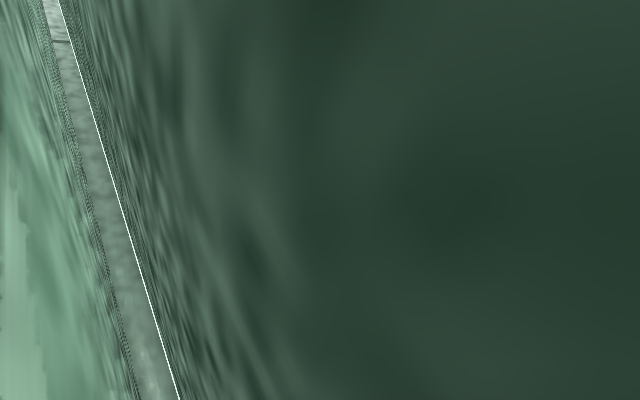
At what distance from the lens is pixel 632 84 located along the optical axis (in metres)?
0.050

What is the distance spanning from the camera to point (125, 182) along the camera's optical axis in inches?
40.24

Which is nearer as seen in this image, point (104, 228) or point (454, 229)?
point (454, 229)

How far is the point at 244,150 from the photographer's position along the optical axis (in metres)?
0.182

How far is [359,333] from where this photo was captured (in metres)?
0.128

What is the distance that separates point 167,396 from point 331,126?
1.555 m

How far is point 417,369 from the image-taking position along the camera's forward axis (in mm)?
105

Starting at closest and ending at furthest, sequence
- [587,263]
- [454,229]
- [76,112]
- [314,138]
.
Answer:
[587,263], [454,229], [314,138], [76,112]

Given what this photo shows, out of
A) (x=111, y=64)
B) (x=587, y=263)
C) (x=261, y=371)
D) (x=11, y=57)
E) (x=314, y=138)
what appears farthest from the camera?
(x=111, y=64)

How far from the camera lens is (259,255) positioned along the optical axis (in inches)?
7.83

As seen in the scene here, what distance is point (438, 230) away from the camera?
8.6 cm

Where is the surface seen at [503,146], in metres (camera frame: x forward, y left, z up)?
(0.068, -0.040, 0.012)

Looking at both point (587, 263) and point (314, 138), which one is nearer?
point (587, 263)

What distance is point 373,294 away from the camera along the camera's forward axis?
0.377ft

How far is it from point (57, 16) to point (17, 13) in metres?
3.223

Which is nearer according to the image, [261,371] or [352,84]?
[352,84]

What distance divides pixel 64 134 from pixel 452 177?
1155 millimetres

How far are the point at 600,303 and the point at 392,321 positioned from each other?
62 mm

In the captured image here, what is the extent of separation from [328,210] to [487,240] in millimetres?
63

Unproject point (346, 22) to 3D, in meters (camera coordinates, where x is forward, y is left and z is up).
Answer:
(0.097, -0.008, 0.055)

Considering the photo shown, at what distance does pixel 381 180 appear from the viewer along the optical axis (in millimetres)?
99

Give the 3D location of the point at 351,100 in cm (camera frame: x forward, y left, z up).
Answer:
(10.2, -1.0, 3.3)

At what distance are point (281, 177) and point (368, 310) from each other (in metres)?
0.073
